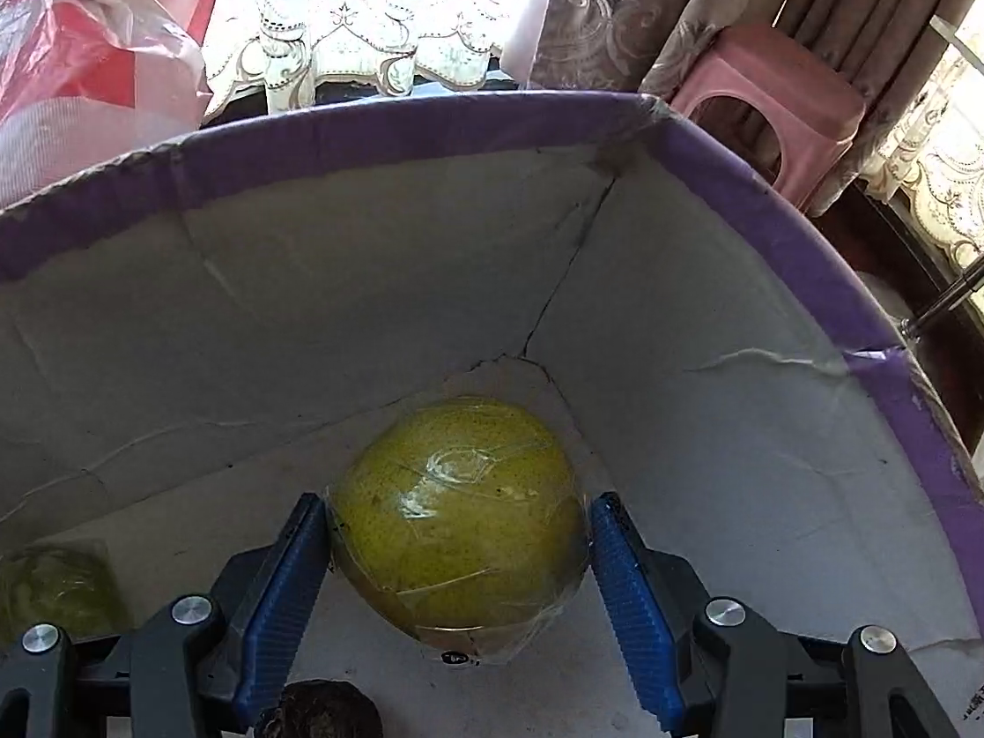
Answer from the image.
Is `depth(the yellow-green fruit seen at (458, 519)) - depth(the pink plastic stool seen at (810, 109))` positive or negative?
negative
Using only one horizontal arrow key, which one, right or left, walks a crosshair from the yellow-green fruit seen at (458, 519) onto the pink plastic stool seen at (810, 109)?
right
Sweeping your gaze up the frame from its lower edge, which would you notice first, the yellow-green fruit seen at (458, 519) or the pink plastic stool seen at (810, 109)?
the yellow-green fruit
If the yellow-green fruit seen at (458, 519) tows the pink plastic stool seen at (810, 109) behind it, which way is the pair heading in the image, left or right?
left
If you index the photo as a matrix with rows counted from the top, does the yellow-green fruit seen at (458, 519) sit in an earlier row than the pink plastic stool seen at (810, 109)?
no
